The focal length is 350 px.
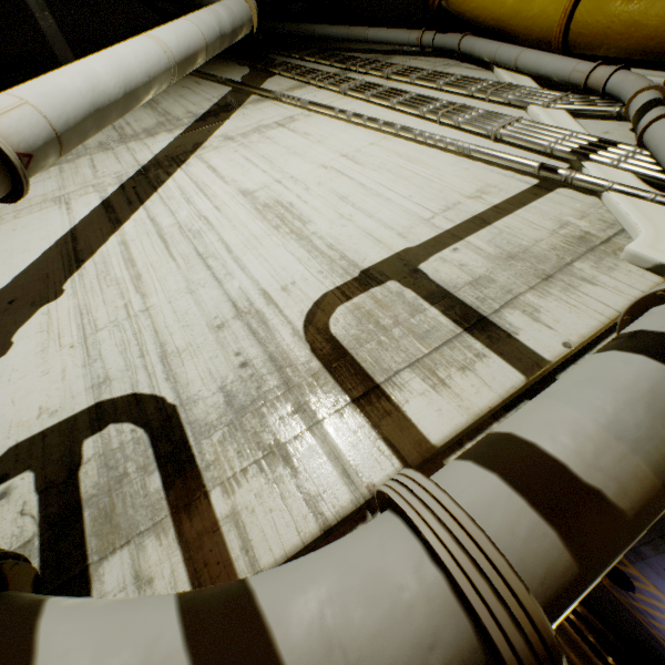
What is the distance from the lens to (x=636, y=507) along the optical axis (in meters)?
1.02

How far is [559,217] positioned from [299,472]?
110 inches

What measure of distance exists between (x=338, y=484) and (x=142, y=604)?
890 millimetres

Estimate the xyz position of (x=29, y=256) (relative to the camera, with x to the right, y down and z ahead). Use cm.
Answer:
(-304, -76, 357)

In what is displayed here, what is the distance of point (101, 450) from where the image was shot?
6.45 feet

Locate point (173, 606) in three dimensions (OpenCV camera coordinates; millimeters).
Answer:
(-431, 745, 957)

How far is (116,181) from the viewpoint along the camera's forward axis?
4.62 meters

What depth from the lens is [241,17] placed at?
5623 mm

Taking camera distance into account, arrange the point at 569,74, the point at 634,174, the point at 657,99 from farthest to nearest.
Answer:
the point at 569,74 > the point at 657,99 > the point at 634,174

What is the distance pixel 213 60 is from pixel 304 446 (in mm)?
11355

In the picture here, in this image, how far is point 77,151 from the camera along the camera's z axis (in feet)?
18.7

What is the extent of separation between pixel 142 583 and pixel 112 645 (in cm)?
77

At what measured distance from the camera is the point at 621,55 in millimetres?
4635

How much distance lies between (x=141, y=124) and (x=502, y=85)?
5.81 m

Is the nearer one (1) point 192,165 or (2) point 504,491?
(2) point 504,491

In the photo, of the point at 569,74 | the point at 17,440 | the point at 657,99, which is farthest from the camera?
the point at 569,74

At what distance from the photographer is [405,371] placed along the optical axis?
6.74ft

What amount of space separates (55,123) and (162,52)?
1.89 metres

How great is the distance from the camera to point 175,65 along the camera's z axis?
4157 millimetres

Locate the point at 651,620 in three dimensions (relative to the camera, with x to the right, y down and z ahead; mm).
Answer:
(8592, 7764, 9478)

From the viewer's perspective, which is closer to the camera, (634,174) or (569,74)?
(634,174)

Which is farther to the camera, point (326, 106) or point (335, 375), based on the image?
point (326, 106)

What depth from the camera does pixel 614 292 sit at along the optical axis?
7.39 ft
